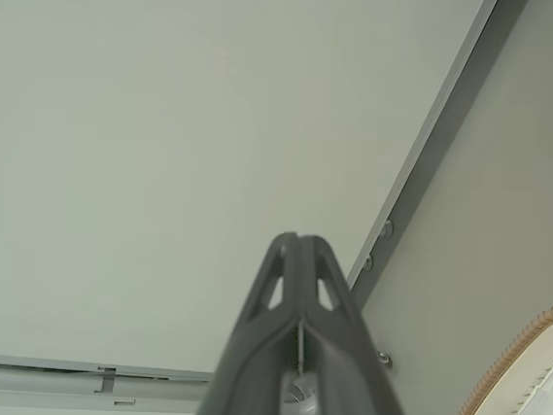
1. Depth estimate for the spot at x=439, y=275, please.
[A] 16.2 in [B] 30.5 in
B
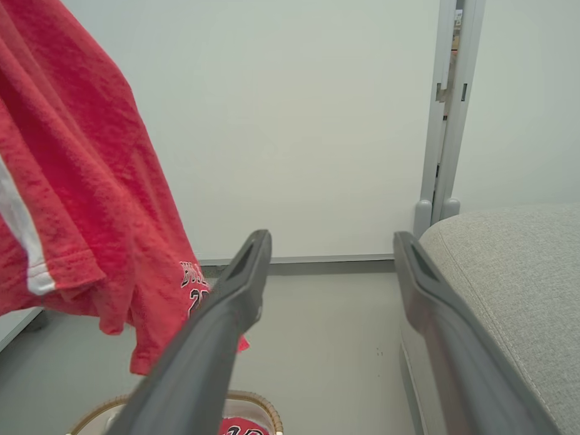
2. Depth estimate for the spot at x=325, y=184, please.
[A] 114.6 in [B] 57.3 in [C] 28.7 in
C
